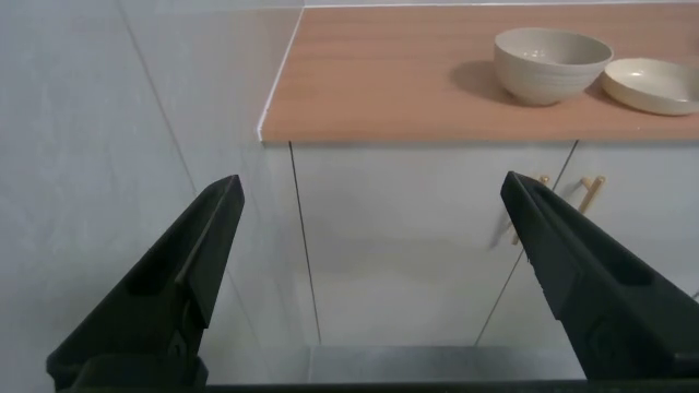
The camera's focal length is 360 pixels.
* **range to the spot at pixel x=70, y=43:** 5 inches.
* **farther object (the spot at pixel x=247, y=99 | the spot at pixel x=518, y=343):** The spot at pixel x=518, y=343.
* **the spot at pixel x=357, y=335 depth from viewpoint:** 35 inches.
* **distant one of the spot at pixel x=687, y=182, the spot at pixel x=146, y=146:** The spot at pixel x=687, y=182.
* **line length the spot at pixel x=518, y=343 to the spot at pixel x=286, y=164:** 33 inches.
